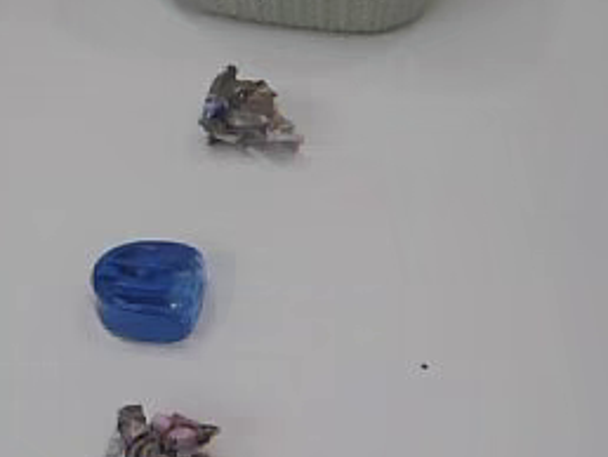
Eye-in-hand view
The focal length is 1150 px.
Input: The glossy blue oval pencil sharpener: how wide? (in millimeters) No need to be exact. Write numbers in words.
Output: thirty-nine millimetres
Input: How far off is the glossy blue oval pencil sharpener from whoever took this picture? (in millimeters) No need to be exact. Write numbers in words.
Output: four hundred twenty-one millimetres
